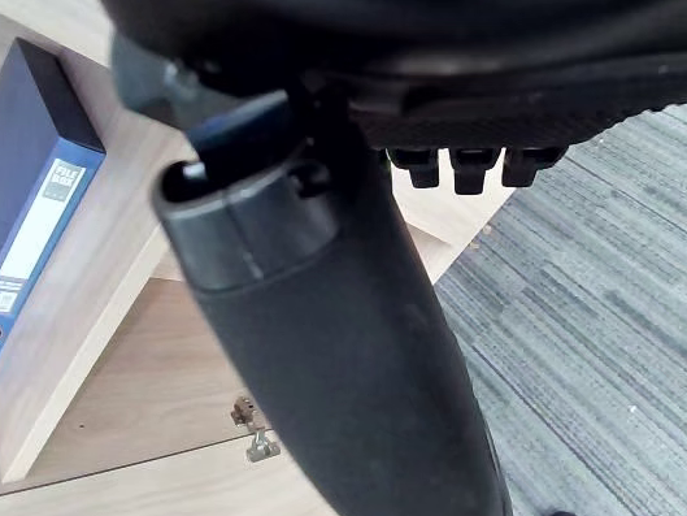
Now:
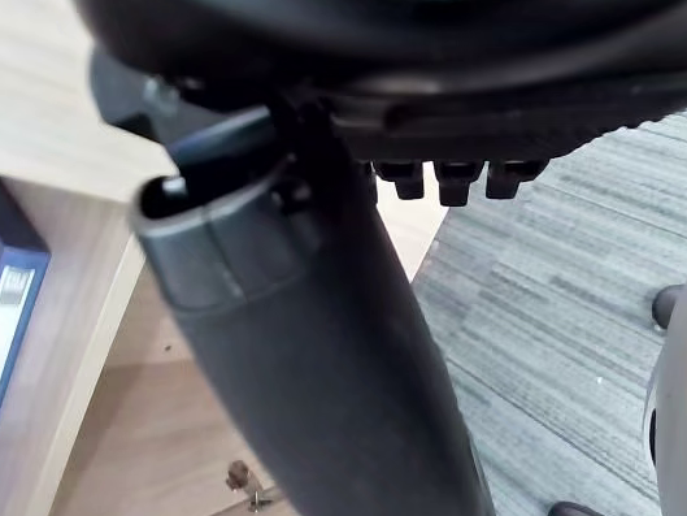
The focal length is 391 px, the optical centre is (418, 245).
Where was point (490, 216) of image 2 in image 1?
[554, 212]
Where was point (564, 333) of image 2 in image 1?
[606, 352]
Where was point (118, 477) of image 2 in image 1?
[130, 388]
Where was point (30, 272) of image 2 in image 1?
[80, 170]
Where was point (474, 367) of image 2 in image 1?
[500, 362]
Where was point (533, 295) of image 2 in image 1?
[581, 306]
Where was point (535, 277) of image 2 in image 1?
[589, 288]
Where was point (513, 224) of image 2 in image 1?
[578, 226]
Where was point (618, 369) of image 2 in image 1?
[656, 403]
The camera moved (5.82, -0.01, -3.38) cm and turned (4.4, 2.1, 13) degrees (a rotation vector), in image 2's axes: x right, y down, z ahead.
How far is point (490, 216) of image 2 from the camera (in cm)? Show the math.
Match in image 1: (554, 212)
Lens distortion: small
Without the rotation = (554, 212) rotated by (-4.4, -2.1, -13) degrees = (530, 214)
Shift in x = 530 - 490 = 40 px
Pixels from centre = 530 - 418 = 112 px
Depth = (focal length · move right - pixels from centre · move ahead) / shift = (391 · 5.82 - 112 · (-3.38)) / 40 = (2275.62 - (-378.56)) / 40 = 2654.18 / 40 = 66.4 cm
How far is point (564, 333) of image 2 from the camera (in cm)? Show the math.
Match in image 1: (606, 352)
Lens distortion: small
Without the rotation = (606, 352) rotated by (-4.4, -2.1, -13) degrees = (615, 338)
Shift in x = 615 - 564 = 51 px
Pixels from centre = 615 - 418 = 197 px
Depth = (focal length · move right - pixels from centre · move ahead) / shift = (391 · 5.82 - 197 · (-3.38)) / 51 = (2275.62 - (-665.86)) / 51 = 2941.48 / 51 = 57.7 cm
